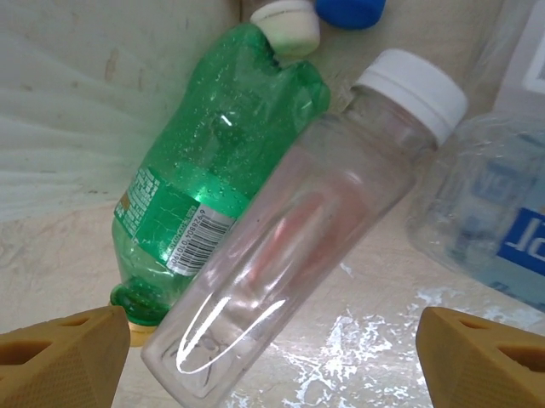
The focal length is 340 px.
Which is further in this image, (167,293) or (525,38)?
(167,293)

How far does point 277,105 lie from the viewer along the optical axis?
13.4 centimetres

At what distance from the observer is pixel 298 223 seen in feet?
0.38

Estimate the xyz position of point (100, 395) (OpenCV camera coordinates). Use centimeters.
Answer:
(-4.1, 4.7, 8.0)

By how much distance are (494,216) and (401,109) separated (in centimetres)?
4.5

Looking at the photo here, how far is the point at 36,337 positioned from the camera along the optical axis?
72mm

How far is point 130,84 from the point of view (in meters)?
0.12

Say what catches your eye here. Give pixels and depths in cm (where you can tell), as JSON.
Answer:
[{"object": "worktop", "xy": [383, 340], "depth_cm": 16.7}, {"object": "clear white-capped bottle", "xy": [289, 246]}, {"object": "green bottle", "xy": [213, 161], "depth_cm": 13.3}]

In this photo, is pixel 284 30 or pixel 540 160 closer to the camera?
pixel 540 160

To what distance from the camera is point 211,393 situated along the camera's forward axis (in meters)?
0.13

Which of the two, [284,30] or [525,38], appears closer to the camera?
[525,38]

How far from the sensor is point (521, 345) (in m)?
0.07

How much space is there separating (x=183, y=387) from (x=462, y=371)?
0.10 meters

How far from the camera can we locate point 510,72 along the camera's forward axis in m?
0.11

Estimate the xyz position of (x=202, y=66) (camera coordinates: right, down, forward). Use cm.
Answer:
(-2.9, -5.8, 14.4)

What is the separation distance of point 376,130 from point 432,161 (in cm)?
4.9

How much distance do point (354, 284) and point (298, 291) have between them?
6.0 cm

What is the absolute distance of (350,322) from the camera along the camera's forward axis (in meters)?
0.17
